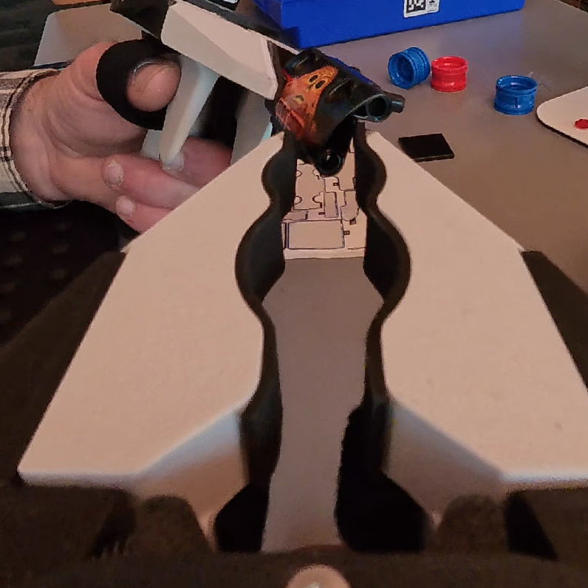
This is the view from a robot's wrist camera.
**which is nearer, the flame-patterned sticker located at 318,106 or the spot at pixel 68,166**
flame-patterned sticker located at 318,106

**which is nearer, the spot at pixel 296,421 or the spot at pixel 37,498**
spot at pixel 37,498

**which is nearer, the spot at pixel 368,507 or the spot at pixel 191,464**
spot at pixel 191,464

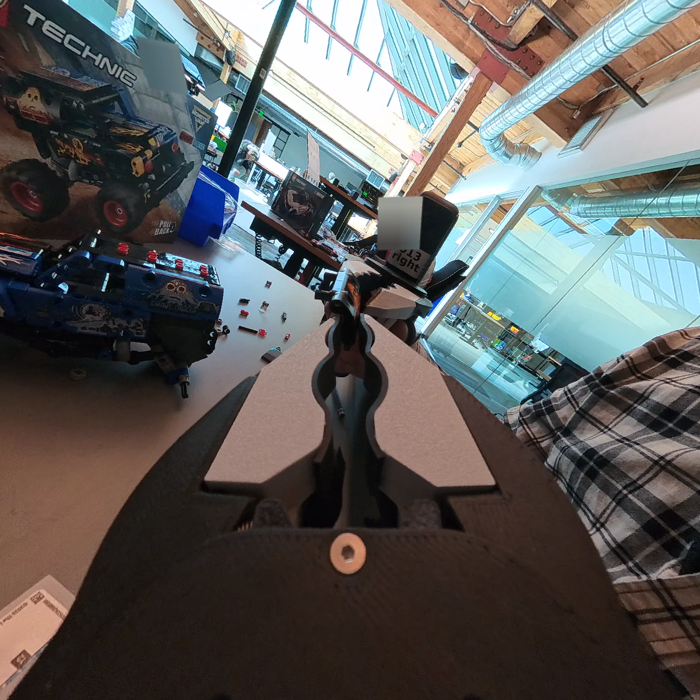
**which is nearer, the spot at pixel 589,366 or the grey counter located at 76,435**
grey counter located at 76,435

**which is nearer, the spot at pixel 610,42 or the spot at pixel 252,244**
spot at pixel 610,42

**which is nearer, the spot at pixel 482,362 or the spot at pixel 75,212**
spot at pixel 75,212

